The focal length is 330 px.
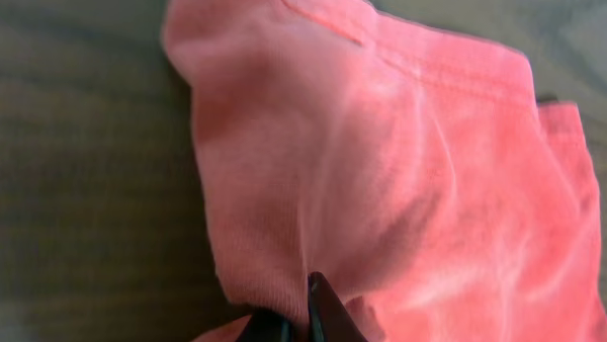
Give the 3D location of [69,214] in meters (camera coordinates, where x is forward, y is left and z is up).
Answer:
(0.088, 0.064, -0.012)

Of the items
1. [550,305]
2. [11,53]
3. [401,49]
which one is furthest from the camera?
[550,305]

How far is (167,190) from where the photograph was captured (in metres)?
0.097

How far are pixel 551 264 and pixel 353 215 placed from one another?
10.4 centimetres

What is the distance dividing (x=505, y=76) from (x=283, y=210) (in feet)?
0.375

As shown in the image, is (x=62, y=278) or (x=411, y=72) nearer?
(x=62, y=278)

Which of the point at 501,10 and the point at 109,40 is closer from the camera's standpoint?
the point at 109,40

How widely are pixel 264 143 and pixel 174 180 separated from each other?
2.9 cm

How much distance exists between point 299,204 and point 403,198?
3.9cm

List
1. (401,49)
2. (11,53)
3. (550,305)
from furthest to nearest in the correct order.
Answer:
1. (550,305)
2. (401,49)
3. (11,53)

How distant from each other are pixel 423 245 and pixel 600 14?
0.542 ft

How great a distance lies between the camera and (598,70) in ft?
0.561

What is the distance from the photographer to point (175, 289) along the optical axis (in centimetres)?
9.6

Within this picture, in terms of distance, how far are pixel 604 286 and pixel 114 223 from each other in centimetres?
22.3

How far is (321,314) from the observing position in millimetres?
67

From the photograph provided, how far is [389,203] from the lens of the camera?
0.382 ft

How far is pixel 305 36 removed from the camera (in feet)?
0.360

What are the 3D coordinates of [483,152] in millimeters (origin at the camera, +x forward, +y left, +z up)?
(135, -74, 8)

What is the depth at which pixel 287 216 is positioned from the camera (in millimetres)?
103

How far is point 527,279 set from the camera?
0.466 ft

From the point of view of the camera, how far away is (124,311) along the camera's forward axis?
0.092 meters

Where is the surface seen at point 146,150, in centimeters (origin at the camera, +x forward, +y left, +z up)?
(9.5, 4.6, 0.6)
